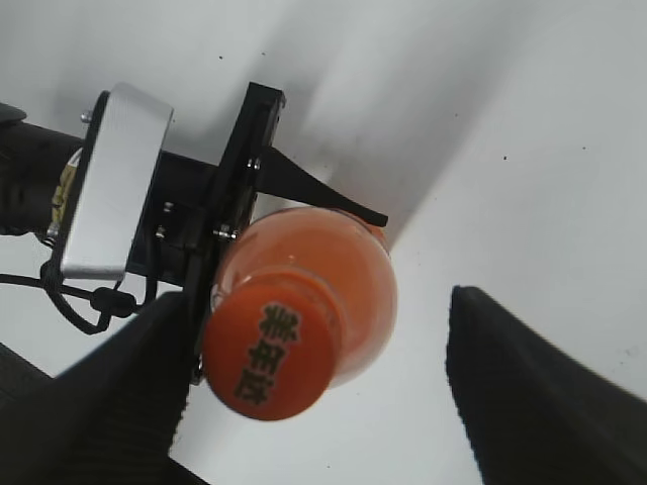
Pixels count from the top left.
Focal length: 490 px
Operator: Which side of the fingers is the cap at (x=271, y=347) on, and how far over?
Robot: 0.4 inches to the left
